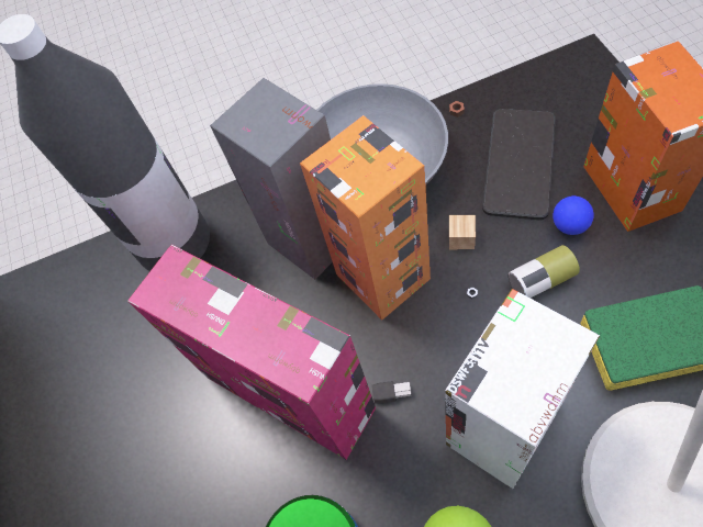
What distance is the surface at (412, 306) from the camera at?
[A] 67cm [B] 96cm [C] 197cm [D] 138cm
A
Depth-wise, the box located at (274, 170) or the phone located at (520, 165): which comes first?
[A] the phone [B] the box
B
The surface at (336, 515) and the surface at (153, 246): which of them is farther from the lens?
[A] the surface at (153, 246) [B] the surface at (336, 515)
A
how far the surface at (605, 225) from the phone located at (520, 165)
[A] 25cm [B] 11cm [C] 5cm [D] 54cm
B
Range to the surface at (605, 225)?
[A] 156cm [B] 103cm [C] 68cm [D] 235cm
C
The surface at (182, 292) is how far from the camera?
[A] 11cm [B] 23cm [C] 49cm
C
what is distance of the surface at (433, 439) to the camera
[A] 25cm [B] 39cm [C] 16cm [D] 60cm
D
Please tell me the depth of the surface at (84, 40) as seen from the camera.
[A] 224cm [B] 445cm
A
